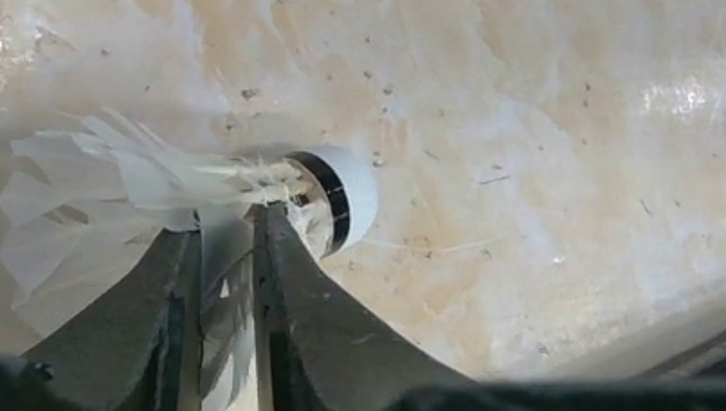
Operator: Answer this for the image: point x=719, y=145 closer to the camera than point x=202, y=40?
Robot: no
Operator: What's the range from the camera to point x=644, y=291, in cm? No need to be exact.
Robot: 27
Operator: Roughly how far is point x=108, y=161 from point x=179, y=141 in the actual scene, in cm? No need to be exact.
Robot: 3
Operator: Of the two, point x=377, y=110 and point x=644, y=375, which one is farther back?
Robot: point x=644, y=375
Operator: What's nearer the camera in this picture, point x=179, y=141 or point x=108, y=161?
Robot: point x=108, y=161
